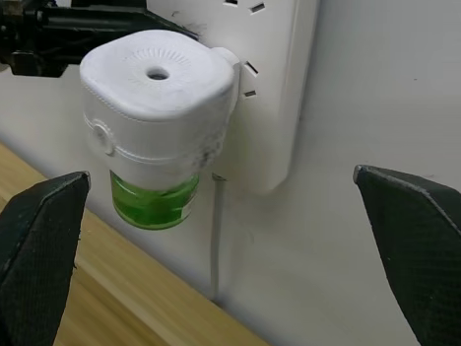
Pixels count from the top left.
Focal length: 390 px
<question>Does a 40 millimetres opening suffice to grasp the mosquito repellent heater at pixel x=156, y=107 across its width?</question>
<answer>no</answer>
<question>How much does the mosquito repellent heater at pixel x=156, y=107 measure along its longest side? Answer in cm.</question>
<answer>At full length, the mosquito repellent heater at pixel x=156, y=107 measures close to 8.4 centimetres.</answer>
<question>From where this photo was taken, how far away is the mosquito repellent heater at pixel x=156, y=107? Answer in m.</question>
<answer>From where the picture was taken, the mosquito repellent heater at pixel x=156, y=107 is about 0.119 metres away.</answer>
